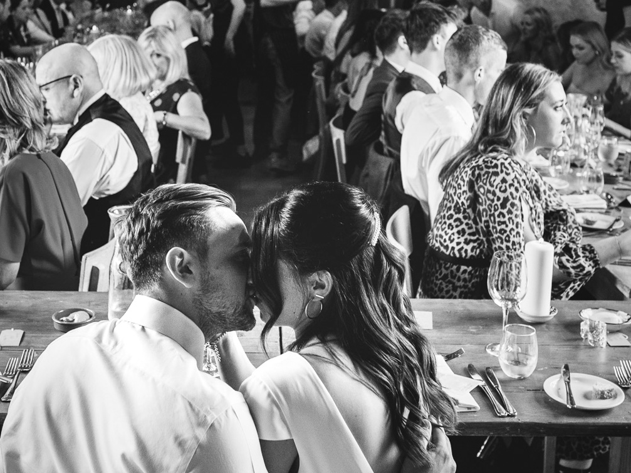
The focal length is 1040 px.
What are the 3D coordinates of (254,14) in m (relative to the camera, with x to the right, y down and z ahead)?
(-0.54, -1.98, 9.19)

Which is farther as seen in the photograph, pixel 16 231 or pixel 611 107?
pixel 611 107

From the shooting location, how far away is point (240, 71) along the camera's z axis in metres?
8.79

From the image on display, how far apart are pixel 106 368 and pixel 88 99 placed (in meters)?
2.36

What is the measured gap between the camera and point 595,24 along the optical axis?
652 centimetres

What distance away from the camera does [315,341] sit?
1566mm

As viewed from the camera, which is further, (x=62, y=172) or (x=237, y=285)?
(x=62, y=172)

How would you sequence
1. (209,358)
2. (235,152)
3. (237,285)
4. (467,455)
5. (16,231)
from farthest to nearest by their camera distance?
(235,152)
(467,455)
(16,231)
(209,358)
(237,285)

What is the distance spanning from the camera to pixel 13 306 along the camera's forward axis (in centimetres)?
254

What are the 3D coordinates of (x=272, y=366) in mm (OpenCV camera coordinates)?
(-63, 190, 1541)

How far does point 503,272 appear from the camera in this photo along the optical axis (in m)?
2.31

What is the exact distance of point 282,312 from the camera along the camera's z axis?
1570 mm

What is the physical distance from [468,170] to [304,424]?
5.06ft

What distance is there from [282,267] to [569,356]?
3.25 ft

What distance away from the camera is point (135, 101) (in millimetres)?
4439

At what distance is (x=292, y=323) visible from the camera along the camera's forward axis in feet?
5.20

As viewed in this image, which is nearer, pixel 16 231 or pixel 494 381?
pixel 494 381

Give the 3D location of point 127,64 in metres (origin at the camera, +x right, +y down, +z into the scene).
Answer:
(-0.74, -0.67, 4.02)

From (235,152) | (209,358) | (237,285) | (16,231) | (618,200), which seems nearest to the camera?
(237,285)

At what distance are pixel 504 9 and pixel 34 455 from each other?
779 cm

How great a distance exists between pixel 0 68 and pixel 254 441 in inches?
74.9

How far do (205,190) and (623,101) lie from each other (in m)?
4.71

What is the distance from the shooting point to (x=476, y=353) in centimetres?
233
